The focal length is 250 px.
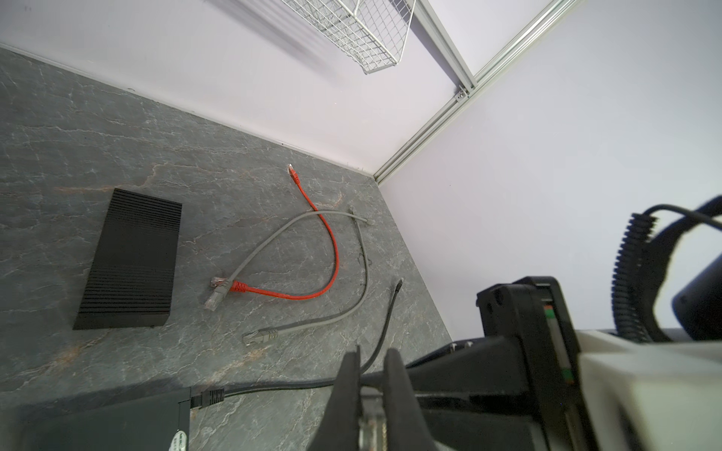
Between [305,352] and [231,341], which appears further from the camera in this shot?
[305,352]

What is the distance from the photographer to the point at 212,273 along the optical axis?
0.34 metres

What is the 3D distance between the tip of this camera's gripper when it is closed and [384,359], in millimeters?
12

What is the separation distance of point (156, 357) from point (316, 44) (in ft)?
1.72

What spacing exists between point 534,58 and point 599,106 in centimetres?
20.2

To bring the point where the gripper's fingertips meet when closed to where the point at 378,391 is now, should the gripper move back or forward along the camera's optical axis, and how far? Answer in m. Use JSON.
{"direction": "back", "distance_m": 0.017}

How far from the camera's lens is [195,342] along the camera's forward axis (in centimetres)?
28.8

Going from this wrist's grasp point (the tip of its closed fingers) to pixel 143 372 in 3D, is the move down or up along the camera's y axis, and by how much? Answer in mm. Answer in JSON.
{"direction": "down", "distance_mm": 85}

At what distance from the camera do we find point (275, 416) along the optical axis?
0.998 ft

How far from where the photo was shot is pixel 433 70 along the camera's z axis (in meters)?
0.67

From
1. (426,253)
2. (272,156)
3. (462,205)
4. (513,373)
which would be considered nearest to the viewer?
(513,373)

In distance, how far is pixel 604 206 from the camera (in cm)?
58.4

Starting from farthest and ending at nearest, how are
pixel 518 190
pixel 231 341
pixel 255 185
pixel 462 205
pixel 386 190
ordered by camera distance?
pixel 386 190 > pixel 462 205 > pixel 518 190 > pixel 255 185 > pixel 231 341

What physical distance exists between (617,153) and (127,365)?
908 millimetres

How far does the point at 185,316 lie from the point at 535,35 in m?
0.94

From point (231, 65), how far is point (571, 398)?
22.86 inches

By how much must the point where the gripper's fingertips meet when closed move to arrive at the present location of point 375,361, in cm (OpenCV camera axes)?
(1.9, 18.5, 36.5)

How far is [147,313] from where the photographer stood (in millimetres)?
249

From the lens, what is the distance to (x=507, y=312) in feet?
0.41

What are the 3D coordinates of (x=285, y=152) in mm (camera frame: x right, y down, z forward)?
(-190, -155, 604)

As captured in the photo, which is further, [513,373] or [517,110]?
[517,110]

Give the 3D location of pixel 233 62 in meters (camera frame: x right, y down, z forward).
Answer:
(-0.235, -0.266, 0.452)

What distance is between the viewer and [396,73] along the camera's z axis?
2.057ft

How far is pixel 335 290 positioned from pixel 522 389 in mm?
399

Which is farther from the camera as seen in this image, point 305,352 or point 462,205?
point 462,205

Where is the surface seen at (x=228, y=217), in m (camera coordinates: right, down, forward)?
(-0.217, -0.007, 0.402)

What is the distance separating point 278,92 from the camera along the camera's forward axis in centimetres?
53.2
